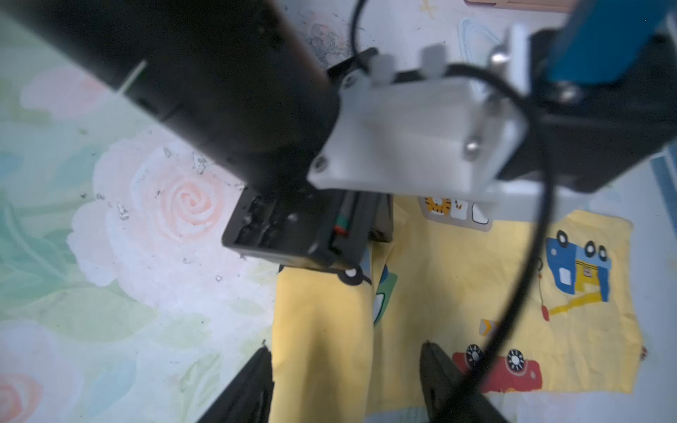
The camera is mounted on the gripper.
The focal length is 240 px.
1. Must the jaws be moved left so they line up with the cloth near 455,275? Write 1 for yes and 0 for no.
0
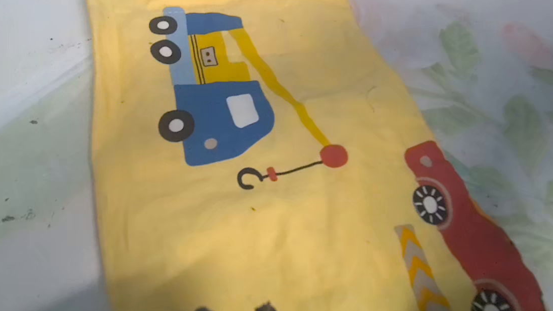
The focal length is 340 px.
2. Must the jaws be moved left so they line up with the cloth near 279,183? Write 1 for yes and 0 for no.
0
